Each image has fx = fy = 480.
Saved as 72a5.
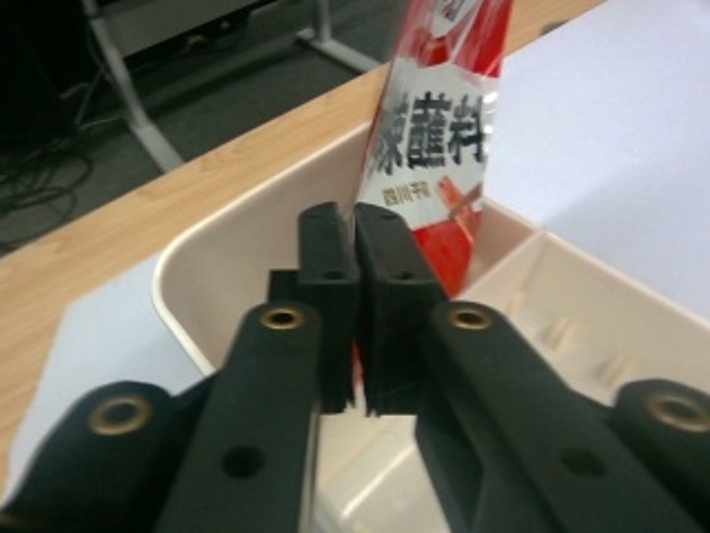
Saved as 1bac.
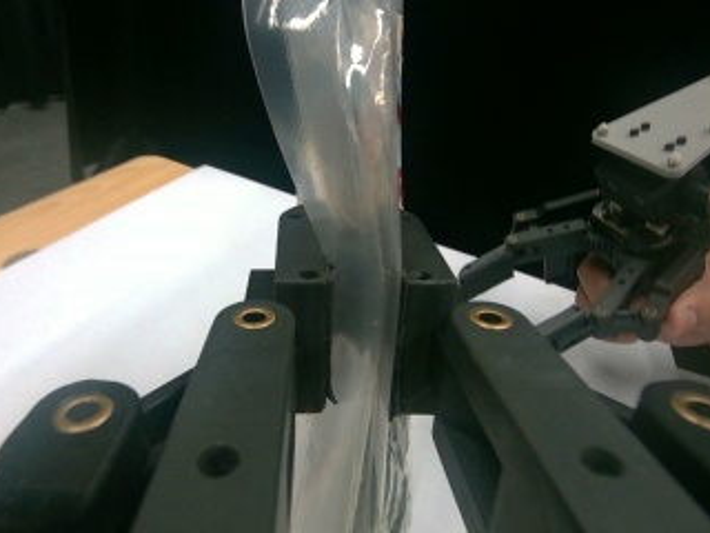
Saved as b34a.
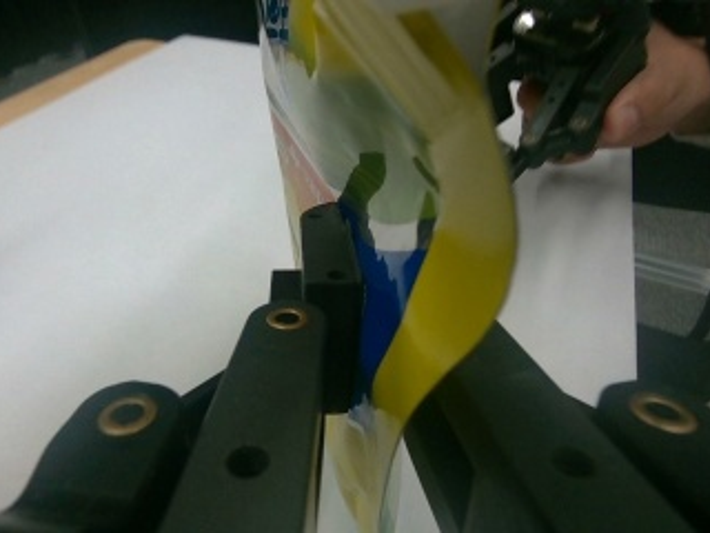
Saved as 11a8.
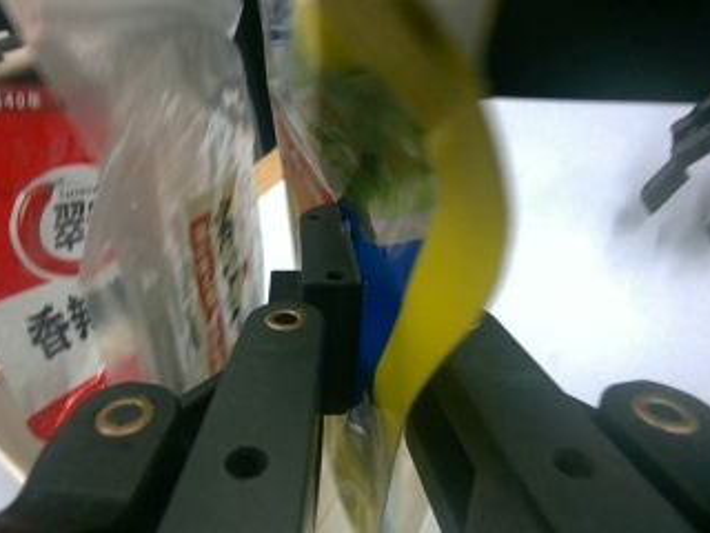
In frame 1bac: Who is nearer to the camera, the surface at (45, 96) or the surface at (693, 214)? surface at (693, 214)
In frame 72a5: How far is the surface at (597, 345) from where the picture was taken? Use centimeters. 20.8
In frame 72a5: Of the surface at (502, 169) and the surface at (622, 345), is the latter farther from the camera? no
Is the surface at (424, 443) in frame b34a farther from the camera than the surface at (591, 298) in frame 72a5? no
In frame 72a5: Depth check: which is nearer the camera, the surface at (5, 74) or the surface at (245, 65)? surface at (5, 74)
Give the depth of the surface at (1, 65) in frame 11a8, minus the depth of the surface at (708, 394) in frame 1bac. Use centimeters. 103.3
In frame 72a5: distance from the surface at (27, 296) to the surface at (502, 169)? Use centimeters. 31.5
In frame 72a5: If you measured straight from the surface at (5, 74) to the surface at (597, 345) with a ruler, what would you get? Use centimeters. 159.7
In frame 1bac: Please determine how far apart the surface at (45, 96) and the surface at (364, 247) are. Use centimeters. 267.6
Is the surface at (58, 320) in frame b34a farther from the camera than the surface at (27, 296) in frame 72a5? no
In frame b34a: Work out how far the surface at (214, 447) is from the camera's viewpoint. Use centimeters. 5.3
